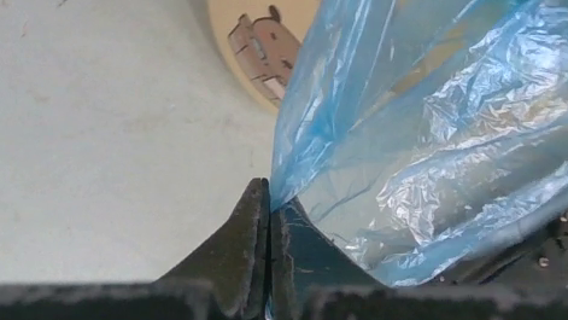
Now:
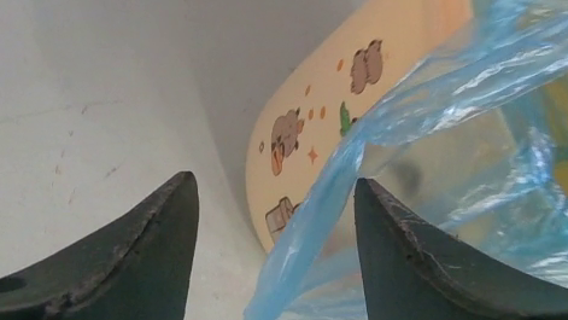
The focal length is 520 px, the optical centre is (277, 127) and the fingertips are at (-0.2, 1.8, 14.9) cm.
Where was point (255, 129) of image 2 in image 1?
out of view
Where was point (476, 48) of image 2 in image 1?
out of view
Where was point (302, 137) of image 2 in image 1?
out of view
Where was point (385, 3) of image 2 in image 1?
out of view
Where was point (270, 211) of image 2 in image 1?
[232, 32]
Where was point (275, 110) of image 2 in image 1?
out of view
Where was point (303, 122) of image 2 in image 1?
out of view
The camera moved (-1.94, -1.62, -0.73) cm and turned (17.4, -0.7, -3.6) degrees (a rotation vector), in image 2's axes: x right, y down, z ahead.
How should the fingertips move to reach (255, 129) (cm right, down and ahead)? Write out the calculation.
Match in image 1: out of view, so can't triangulate
Depth by eye ≈ 38.4 cm
Right of the camera = (x - centre x) * depth / focal length = (255 - 277) * 38.4 / 520 = -1.6 cm
Down from the camera = (y - centre y) * depth / focal length = (129 - 127) * 38.4 / 520 = 0.1 cm
Offset = (right, down, depth) - fingertips = (-1.6, 0.1, 38.4) - (-0.2, 1.8, 14.9) = (-1.4, -1.7, 23.5) cm
Between the fingers? no
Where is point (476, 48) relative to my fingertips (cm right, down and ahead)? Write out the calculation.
Match in image 1: out of view, so can't triangulate
Depth by eye ≈ 17.2 cm
Right of the camera = (x - centre x) * depth / focal length = (476 - 277) * 17.2 / 520 = 6.6 cm
Down from the camera = (y - centre y) * depth / focal length = (48 - 127) * 17.2 / 520 = -2.6 cm
Offset = (right, down, depth) - fingertips = (6.6, -2.6, 17.2) - (-0.2, 1.8, 14.9) = (6.8, -4.4, 2.3) cm
Between the fingers? no
